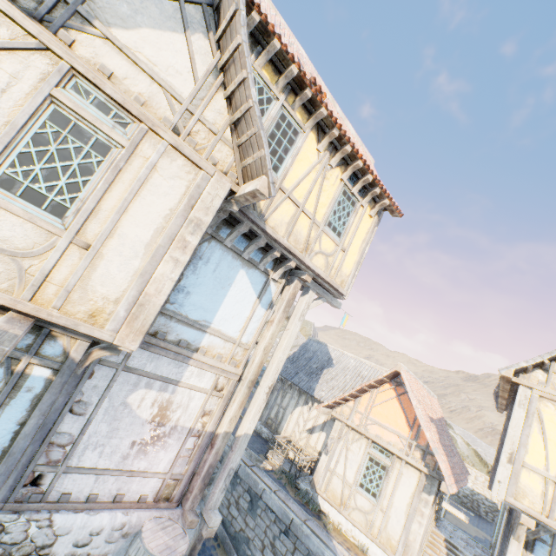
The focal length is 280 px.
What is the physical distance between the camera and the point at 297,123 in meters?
6.05

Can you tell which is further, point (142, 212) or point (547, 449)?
point (547, 449)

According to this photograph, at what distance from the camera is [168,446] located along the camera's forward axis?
573 centimetres

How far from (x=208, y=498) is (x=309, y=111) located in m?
9.09

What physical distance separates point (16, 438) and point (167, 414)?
2481 millimetres

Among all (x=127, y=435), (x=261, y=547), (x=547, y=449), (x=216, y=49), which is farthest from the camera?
(x=261, y=547)

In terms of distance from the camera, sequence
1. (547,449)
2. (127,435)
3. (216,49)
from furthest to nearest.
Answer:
(547,449)
(127,435)
(216,49)

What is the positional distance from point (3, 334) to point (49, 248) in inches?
50.4

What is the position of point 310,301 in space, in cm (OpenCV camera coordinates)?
(88, 62, 750)

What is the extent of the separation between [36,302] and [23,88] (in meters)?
2.50

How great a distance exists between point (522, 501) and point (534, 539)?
2378mm

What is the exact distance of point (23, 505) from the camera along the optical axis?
4.34m

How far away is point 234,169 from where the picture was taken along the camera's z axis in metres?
4.91

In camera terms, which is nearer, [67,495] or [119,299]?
[119,299]

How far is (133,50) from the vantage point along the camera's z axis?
13.0ft

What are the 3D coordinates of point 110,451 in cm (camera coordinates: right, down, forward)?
(-305, 316, 507)

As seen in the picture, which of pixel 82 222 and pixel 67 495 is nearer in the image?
pixel 82 222

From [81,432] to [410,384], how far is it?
10.3 m

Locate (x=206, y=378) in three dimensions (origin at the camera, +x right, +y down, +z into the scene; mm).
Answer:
(-1567, 2194, 6078)

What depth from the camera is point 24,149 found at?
325cm

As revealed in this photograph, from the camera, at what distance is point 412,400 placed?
9.97 metres

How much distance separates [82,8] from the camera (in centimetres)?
359

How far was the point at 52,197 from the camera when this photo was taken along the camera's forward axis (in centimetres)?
342
